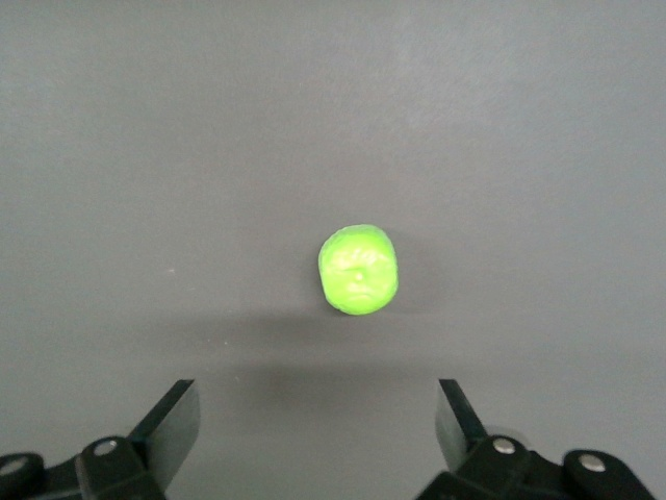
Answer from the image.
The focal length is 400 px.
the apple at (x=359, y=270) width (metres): 0.060
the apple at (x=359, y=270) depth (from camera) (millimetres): 301
